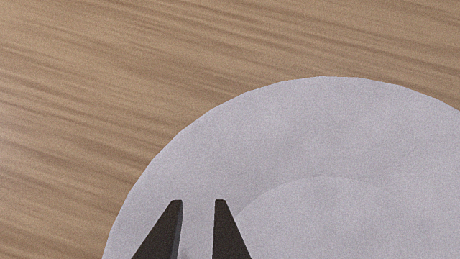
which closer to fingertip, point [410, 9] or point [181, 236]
point [181, 236]
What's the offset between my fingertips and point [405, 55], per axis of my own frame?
10.6 cm to the right, 0.2 cm up, 13.7 cm forward
